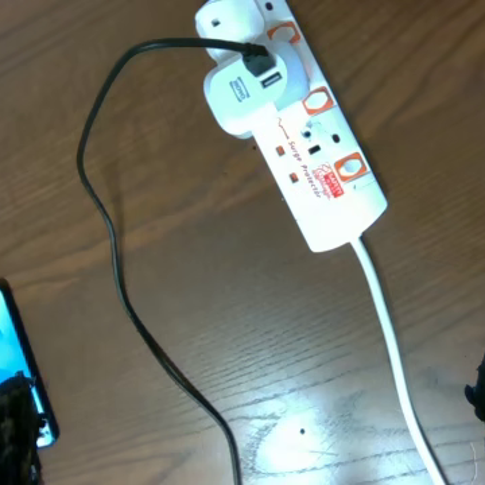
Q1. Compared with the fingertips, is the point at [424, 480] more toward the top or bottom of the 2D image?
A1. Bottom

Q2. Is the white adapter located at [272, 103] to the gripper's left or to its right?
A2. Right

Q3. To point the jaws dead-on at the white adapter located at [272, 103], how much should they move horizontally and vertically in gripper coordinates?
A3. 0.8 inches right; 1.3 inches up

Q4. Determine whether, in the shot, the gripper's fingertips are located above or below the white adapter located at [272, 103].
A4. Below

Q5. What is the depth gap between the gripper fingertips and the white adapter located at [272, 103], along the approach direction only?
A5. 8.9 inches

